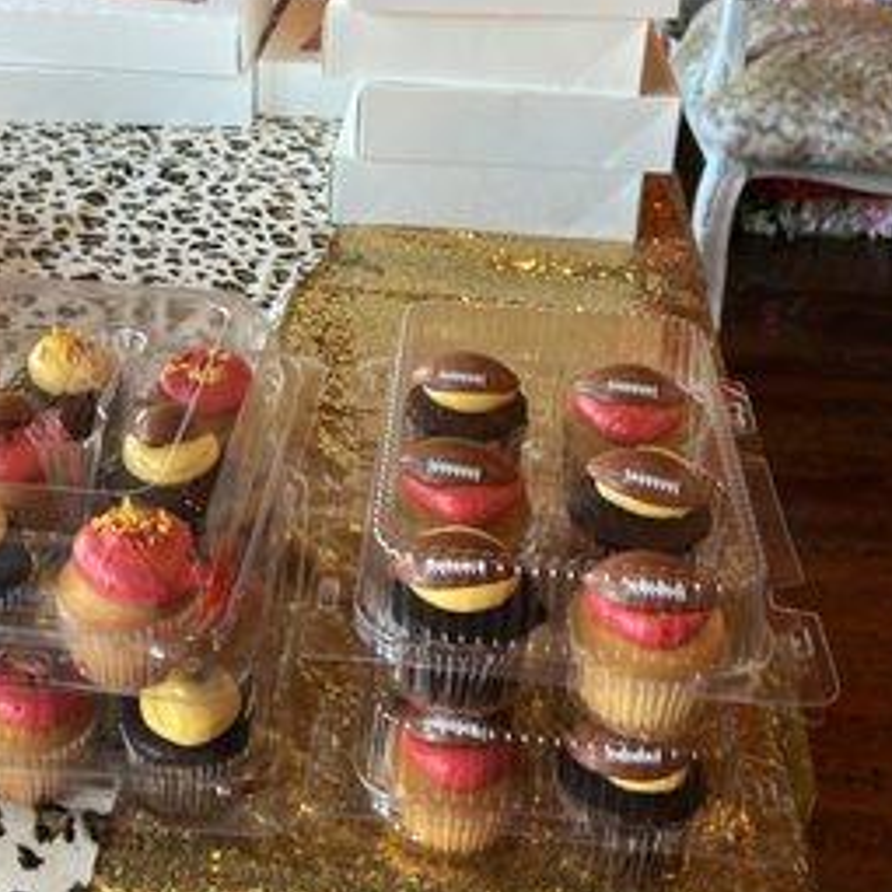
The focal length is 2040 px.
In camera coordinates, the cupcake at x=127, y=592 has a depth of 78.3 centimeters.
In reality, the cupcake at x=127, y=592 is 7.1 centimeters wide.
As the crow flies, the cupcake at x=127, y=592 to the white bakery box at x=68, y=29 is 67.4 centimeters.
